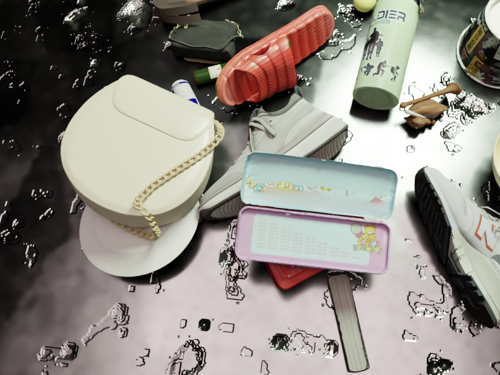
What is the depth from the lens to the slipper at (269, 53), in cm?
93.7
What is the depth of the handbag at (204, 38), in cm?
99.2
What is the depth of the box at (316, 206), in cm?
78.2
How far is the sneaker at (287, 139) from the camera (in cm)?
89.2
